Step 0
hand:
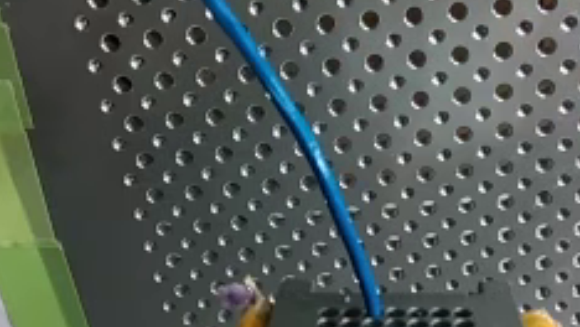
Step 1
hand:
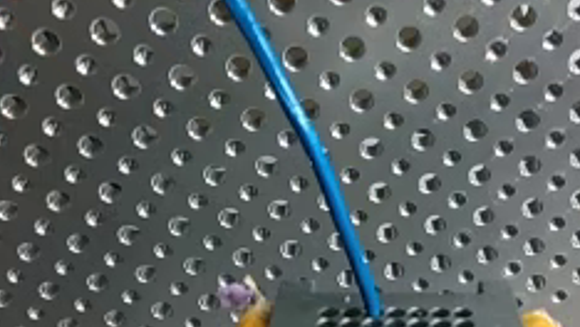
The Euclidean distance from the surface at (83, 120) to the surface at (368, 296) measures 0.180 m.
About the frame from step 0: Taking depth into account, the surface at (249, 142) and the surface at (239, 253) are 0.068 m apart.
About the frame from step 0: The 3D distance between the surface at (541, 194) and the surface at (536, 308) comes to 0.071 m.
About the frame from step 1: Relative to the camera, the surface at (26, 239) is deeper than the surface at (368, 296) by 0.180 m.
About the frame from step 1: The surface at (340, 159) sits 0.285 m from the camera.
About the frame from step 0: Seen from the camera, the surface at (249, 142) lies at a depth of 0.379 m.
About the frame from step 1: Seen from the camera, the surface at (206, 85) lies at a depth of 0.273 m.
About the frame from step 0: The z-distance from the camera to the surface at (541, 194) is 0.377 m.
